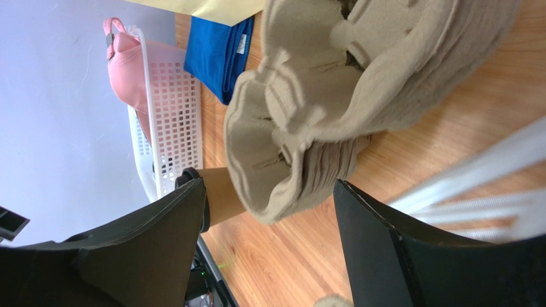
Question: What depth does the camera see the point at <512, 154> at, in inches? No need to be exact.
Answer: 6 inches

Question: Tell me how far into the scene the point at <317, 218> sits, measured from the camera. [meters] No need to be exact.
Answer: 0.30 meters

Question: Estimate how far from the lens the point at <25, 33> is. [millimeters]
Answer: 535 millimeters

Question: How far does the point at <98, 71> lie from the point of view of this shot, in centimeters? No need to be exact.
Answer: 63 centimeters

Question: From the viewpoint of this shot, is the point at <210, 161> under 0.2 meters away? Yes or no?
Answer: No

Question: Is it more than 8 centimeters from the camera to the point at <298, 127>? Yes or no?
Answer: Yes

